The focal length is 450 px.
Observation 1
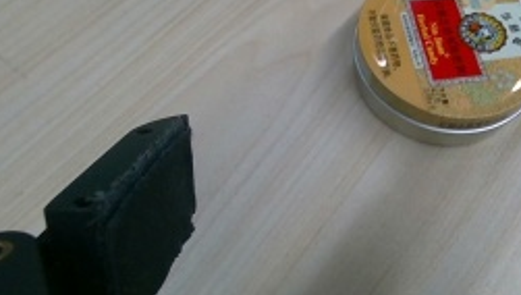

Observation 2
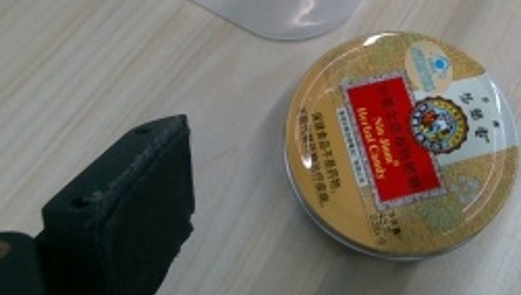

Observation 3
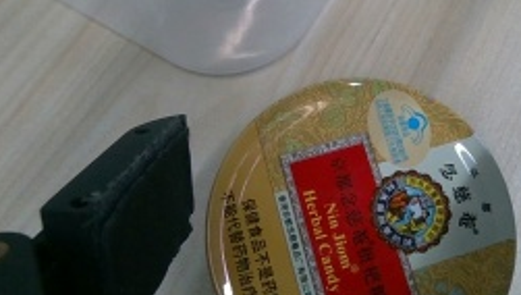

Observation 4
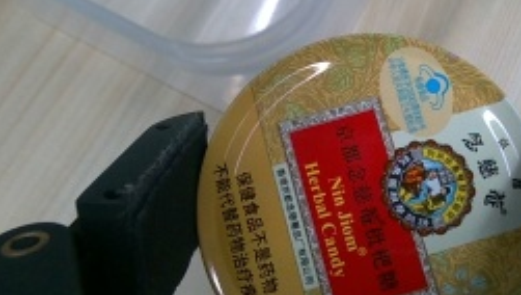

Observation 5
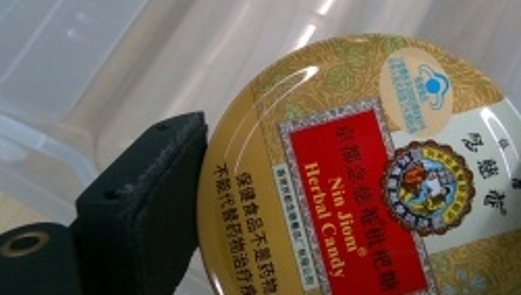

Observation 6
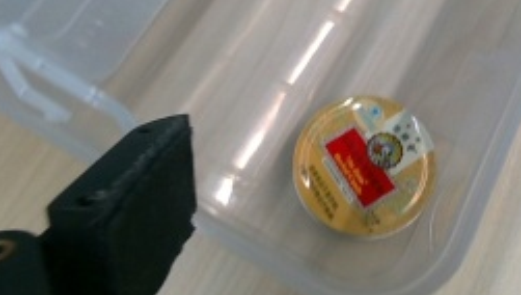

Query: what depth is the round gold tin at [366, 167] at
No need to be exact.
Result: 8 inches
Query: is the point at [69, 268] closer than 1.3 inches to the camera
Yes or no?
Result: no
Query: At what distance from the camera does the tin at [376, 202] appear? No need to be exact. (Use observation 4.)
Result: 3 inches
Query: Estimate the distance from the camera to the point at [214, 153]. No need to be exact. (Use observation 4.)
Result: 3 inches
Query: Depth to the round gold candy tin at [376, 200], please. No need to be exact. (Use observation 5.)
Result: 3 inches
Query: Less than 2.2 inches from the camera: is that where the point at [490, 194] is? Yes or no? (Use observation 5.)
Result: no
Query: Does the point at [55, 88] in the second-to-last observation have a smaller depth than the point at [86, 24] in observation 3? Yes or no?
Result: no
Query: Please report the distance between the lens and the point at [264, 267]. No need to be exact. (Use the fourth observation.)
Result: 3 inches
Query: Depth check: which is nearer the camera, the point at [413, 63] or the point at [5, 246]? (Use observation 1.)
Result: the point at [5, 246]
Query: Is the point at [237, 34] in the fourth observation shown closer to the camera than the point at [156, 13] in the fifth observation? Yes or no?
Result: yes
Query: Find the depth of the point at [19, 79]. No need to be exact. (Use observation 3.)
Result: 6 inches
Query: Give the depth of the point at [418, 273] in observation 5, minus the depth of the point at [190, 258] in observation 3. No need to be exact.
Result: -2 inches
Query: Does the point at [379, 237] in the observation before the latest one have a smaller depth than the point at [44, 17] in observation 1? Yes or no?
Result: yes
